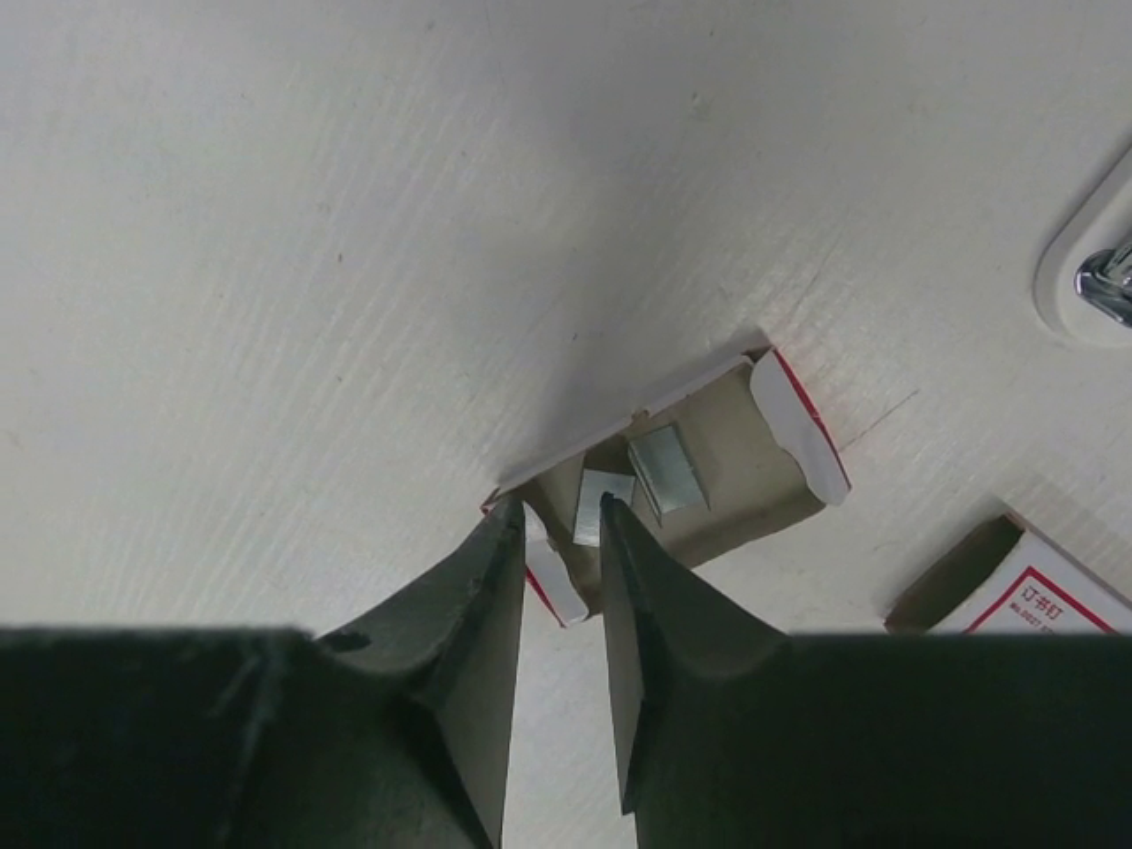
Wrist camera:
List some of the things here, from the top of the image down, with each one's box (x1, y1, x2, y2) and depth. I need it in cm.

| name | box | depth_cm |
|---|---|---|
| white plastic metal object | [1035, 150, 1132, 348] | 13.0 |
| open cardboard tray | [486, 348, 851, 626] | 15.8 |

